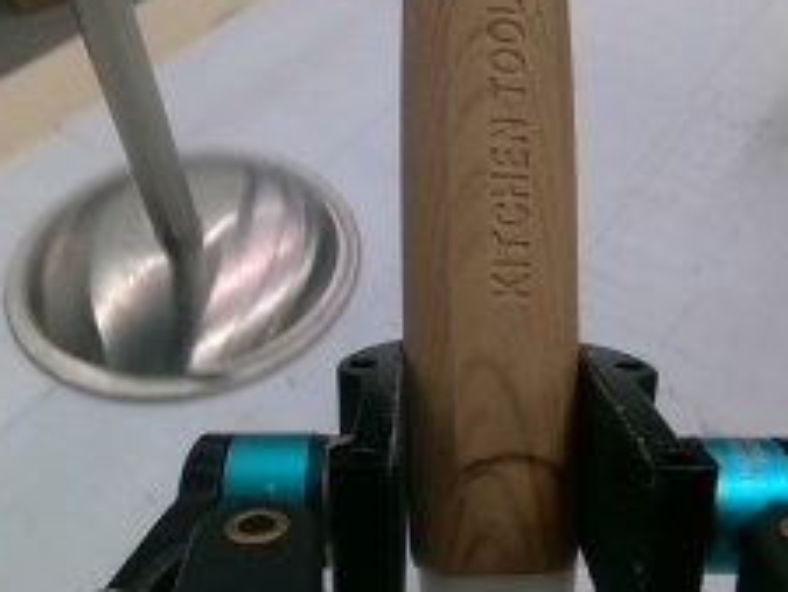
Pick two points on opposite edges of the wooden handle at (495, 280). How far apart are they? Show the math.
Actual span ≈ 2.0 cm
Edges: (404, 280), (576, 280)
Apparent span = 576 - 404 = 172 px
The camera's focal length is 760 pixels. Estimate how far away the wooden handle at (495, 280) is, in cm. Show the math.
Depth = focal length · actual span / apparent span = 760 · 2.0 / 172 = 8.8 cm
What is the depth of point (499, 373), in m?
0.084
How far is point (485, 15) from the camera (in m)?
0.094
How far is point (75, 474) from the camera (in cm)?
26.4
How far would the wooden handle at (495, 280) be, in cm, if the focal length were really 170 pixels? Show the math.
Depth = focal length · actual span / apparent span = 170 · 2.0 / 172 = 2.0 cm
